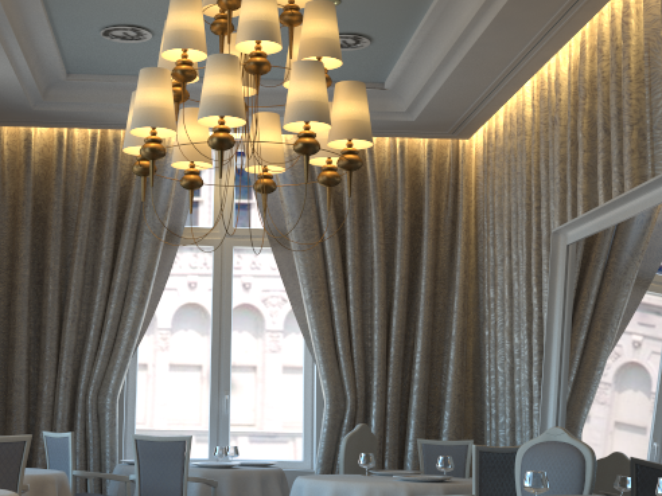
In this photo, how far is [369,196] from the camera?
1191cm

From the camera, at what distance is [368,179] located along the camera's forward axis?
1195 centimetres

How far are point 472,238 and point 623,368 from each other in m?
4.95

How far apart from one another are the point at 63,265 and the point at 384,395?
3.37m

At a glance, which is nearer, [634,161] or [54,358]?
[634,161]

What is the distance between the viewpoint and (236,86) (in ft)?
20.3

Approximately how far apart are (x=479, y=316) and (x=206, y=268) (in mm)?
7370

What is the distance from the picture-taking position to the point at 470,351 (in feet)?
39.4

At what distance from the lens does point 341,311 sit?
11601 mm

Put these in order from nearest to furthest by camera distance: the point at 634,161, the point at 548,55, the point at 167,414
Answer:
the point at 634,161 → the point at 548,55 → the point at 167,414

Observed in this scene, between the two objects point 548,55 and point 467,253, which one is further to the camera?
point 467,253

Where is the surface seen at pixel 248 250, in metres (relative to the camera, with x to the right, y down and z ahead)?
(-1.30, 0.04, 18.61)

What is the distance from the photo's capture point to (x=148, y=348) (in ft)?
59.7

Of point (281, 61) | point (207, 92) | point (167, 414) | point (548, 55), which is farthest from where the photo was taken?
point (167, 414)

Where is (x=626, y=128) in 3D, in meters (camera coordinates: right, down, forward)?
(1.93, -0.79, 8.04)

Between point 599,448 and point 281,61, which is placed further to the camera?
point 281,61

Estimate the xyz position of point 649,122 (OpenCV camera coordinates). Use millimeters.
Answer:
(2004, -795, 7768)

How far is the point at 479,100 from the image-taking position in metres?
10.6

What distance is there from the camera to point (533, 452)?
7043mm

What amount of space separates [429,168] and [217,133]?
6046mm

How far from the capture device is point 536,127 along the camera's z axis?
10.2 metres

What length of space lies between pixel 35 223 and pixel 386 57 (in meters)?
3.94

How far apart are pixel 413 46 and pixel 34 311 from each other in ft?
15.0
